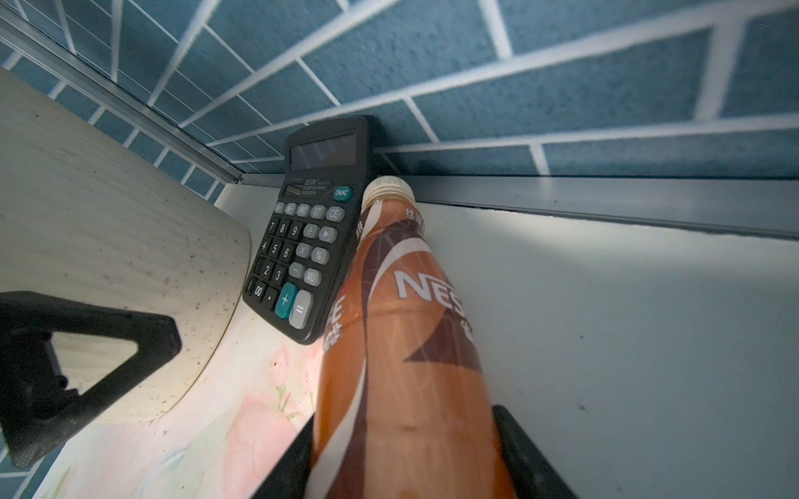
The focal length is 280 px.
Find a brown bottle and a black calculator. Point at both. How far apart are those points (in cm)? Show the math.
Brown bottle: pixel (406, 439), depth ~ 6.4 cm
Black calculator: pixel (306, 250), depth ~ 19.9 cm
Gap across the image ~ 8.3 cm
Depth gap = 19.9 - 6.4 = 13.5 cm
Total distance = sqrt(gap across the image**2 + depth gap**2) = sqrt(8.3**2 + 13.5**2) = 15.8 cm
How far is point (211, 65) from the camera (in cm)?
23.4
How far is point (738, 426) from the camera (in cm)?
7.5
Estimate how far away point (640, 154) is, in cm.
12.6
